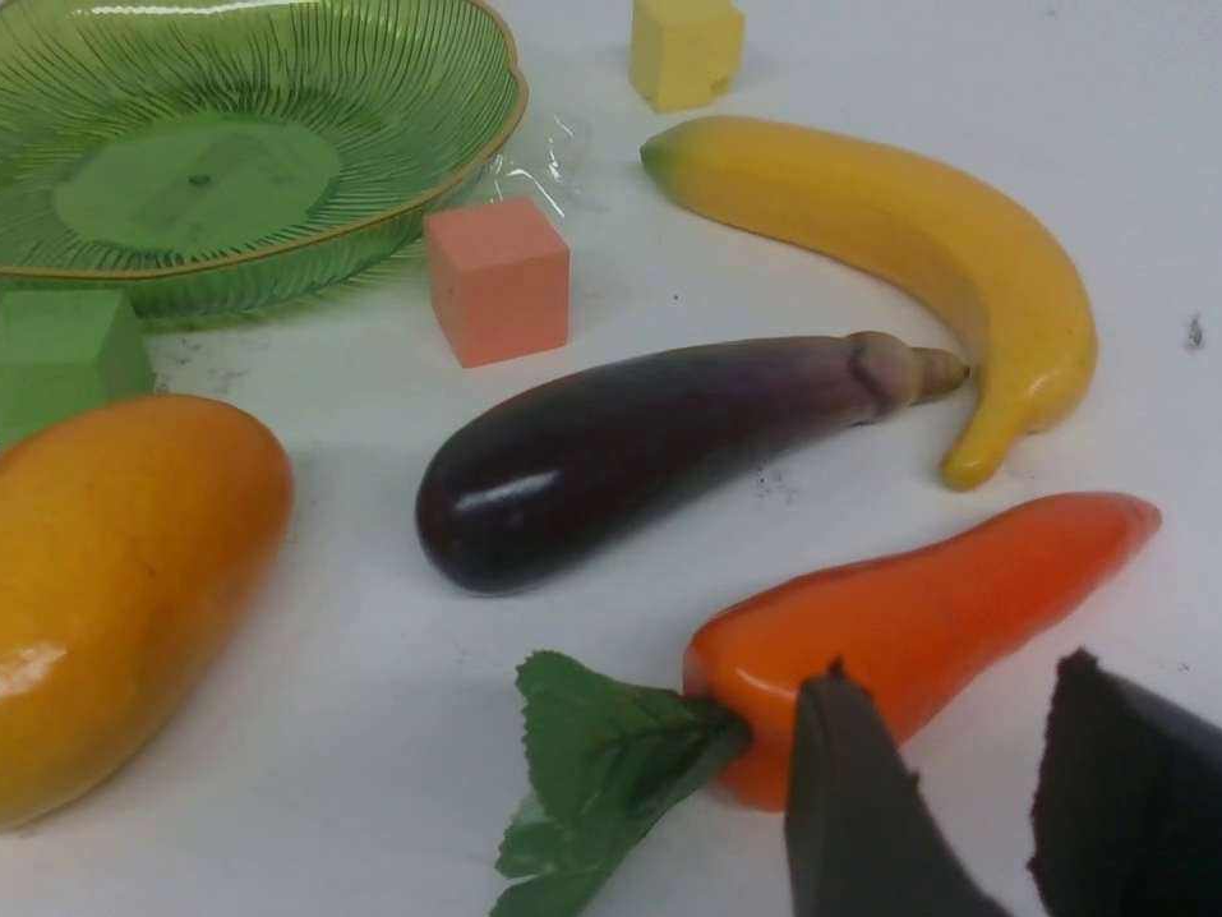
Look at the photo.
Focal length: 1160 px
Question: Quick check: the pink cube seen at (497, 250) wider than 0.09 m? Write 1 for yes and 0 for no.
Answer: 0

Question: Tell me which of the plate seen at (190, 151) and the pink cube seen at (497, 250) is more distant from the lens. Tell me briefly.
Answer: The plate, it's more distant.

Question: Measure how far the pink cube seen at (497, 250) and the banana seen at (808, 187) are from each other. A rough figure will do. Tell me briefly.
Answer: My estimate is 0.11 m.

